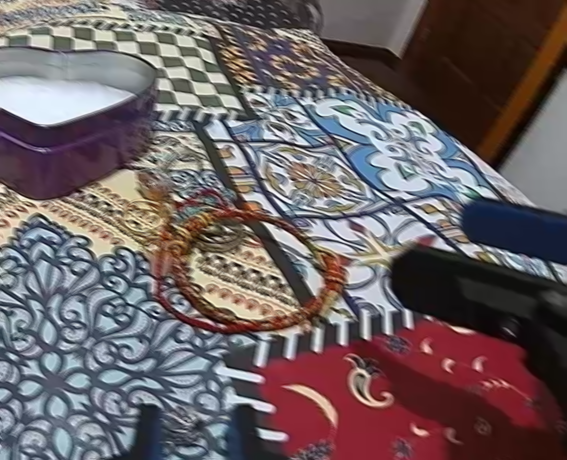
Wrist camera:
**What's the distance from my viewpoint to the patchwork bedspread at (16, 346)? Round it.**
Roughly 12 cm

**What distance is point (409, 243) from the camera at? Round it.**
Roughly 21 cm

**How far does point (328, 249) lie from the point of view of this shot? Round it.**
Roughly 20 cm

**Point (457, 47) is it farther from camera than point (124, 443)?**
Yep

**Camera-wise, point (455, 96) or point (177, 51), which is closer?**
Point (177, 51)

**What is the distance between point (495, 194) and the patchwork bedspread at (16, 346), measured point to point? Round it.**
Roughly 32 cm

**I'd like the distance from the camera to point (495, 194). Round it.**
Roughly 33 cm

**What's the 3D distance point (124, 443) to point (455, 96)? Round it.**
Roughly 206 cm

